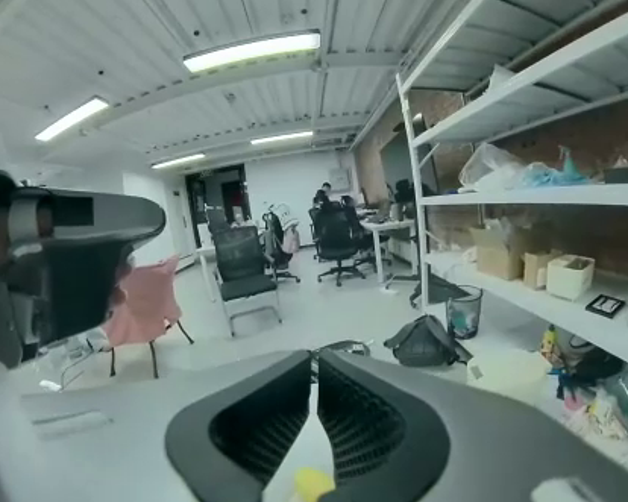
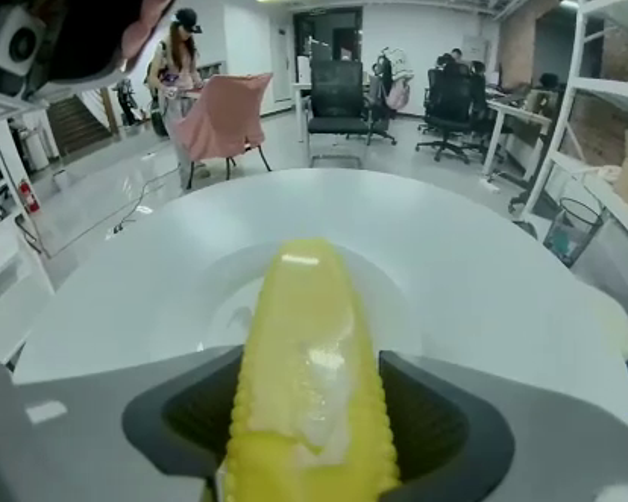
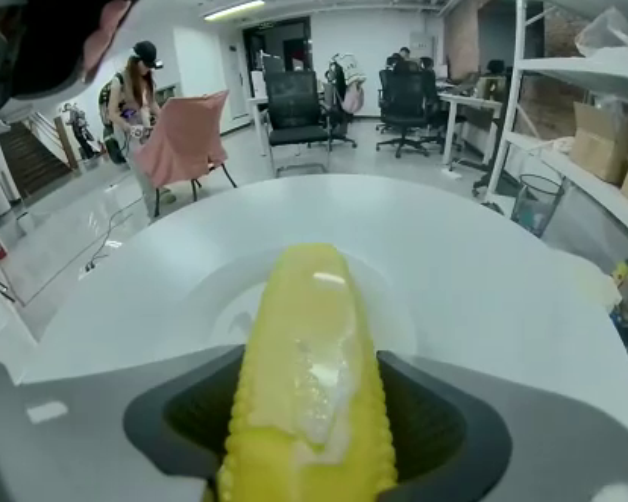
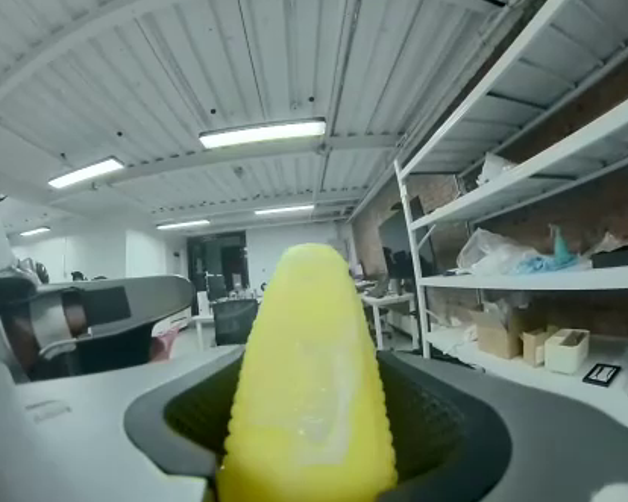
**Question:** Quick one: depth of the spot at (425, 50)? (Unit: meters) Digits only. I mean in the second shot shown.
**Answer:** 3.31

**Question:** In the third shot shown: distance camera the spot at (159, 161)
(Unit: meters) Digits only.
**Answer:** 1.33

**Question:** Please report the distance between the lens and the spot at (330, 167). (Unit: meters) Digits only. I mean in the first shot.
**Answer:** 4.60

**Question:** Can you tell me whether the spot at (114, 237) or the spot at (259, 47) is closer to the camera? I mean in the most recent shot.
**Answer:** spot at (259, 47)

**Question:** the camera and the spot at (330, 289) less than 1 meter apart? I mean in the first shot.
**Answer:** No

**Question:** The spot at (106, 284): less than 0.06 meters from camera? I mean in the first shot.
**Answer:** No

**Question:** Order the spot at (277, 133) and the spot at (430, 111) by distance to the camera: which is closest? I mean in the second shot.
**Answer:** spot at (430, 111)

